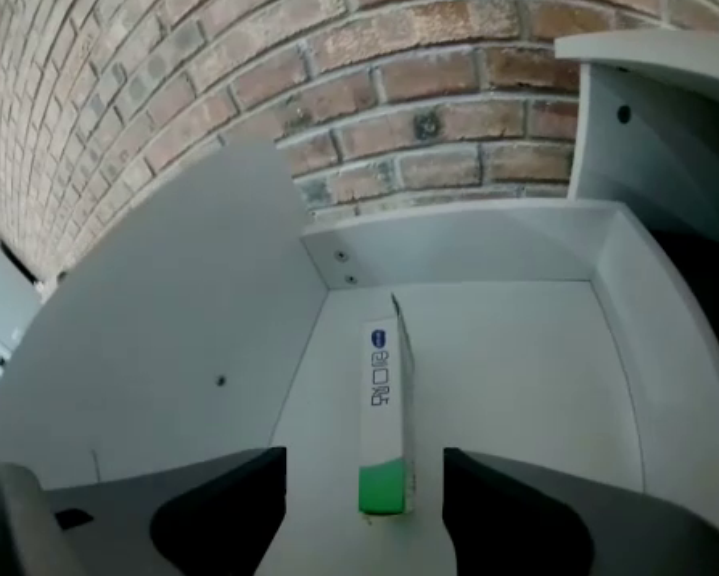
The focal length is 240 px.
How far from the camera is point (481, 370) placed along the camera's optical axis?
0.167 metres

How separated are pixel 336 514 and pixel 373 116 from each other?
16.10 inches

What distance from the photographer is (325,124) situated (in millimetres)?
305

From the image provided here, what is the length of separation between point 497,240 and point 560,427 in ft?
0.500

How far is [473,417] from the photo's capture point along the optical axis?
145 mm

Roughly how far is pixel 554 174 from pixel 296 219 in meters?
0.333

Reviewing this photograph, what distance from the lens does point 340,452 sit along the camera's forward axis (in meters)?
0.156

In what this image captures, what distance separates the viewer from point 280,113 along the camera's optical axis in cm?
30.2

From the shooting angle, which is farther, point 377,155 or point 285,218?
point 377,155

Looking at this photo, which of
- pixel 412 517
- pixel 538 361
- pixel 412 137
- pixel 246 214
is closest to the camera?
pixel 412 517

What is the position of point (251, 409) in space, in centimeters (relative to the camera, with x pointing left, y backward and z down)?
(8.6, -16.5, 9.3)

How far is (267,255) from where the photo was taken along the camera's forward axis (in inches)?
8.13

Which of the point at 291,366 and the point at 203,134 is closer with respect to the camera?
the point at 291,366

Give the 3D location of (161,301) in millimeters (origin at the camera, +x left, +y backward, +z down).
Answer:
(114, -118, 4)

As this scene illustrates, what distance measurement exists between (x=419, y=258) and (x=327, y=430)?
0.570 feet

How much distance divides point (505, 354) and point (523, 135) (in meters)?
0.272

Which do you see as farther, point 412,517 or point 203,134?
point 203,134

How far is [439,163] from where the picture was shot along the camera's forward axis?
0.309 metres

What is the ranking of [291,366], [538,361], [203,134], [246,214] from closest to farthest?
[538,361]
[246,214]
[291,366]
[203,134]

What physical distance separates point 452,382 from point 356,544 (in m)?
0.136

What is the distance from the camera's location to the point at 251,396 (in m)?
0.168

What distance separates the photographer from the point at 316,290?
26.8 cm

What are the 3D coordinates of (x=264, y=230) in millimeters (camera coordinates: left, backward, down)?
(82, -205, -51)
